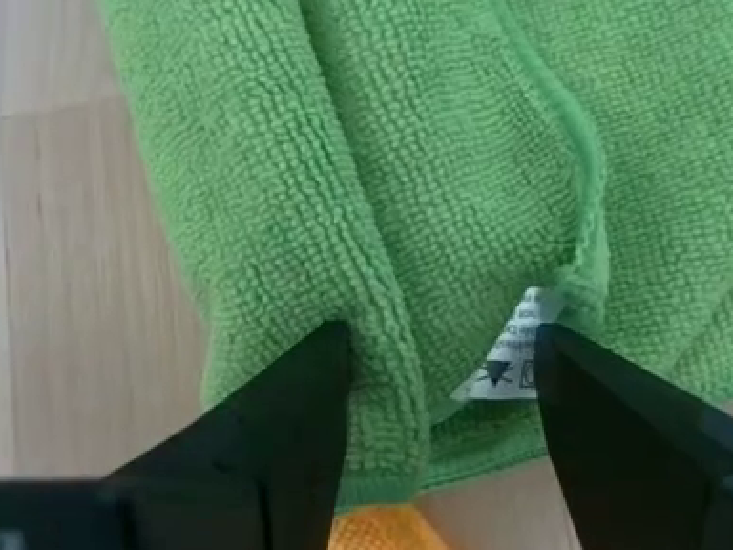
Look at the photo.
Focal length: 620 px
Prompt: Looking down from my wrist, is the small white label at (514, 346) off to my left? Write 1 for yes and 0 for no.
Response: 0

